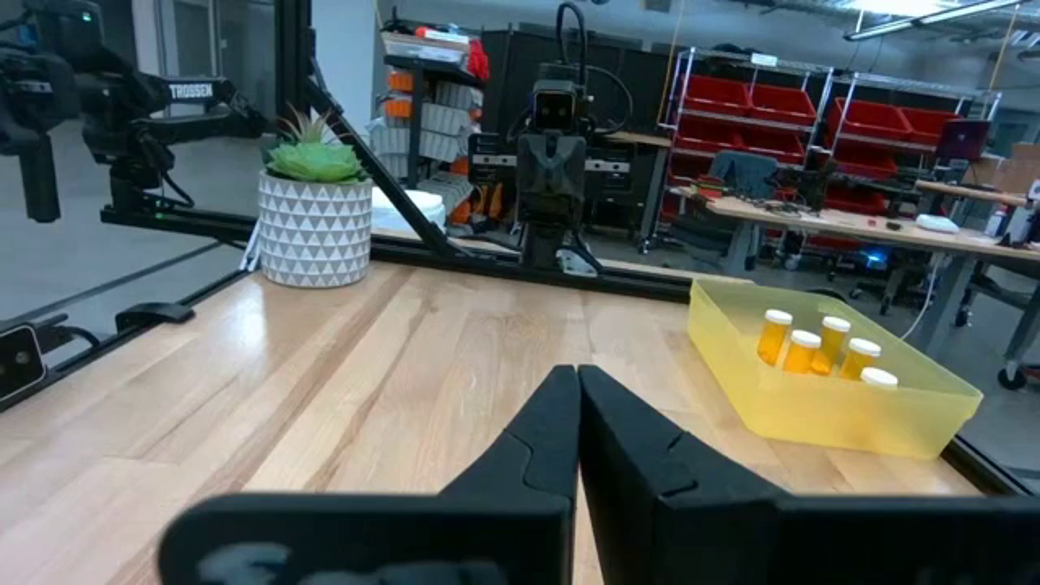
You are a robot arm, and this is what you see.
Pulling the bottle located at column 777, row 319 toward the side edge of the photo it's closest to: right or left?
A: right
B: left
A
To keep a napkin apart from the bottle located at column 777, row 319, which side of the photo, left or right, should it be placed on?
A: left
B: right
A
